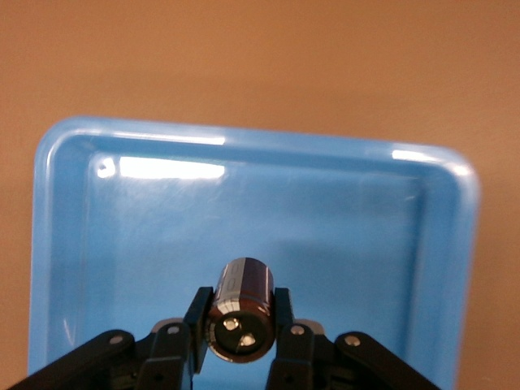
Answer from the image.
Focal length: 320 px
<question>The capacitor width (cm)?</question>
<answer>2.7 cm, roughly.</answer>
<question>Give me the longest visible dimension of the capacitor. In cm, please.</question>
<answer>I'd put the capacitor at 5.0 cm.</answer>
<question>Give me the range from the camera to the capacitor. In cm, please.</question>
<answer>12.7 cm, roughly.</answer>
